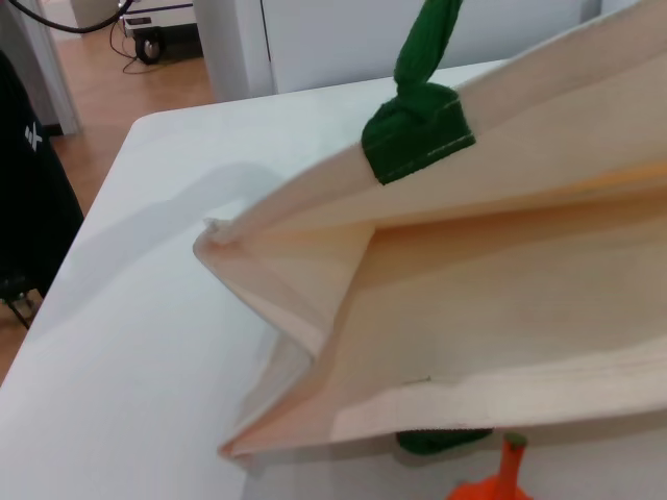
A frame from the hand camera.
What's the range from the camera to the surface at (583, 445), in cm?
That's 26.4 centimetres.
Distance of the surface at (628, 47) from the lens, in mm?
200 millimetres or so.
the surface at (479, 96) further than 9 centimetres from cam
yes
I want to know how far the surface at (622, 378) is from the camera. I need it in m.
0.286 metres or so.
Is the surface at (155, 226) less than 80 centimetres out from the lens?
yes
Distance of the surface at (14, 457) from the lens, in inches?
I'd estimate 11.6 inches.
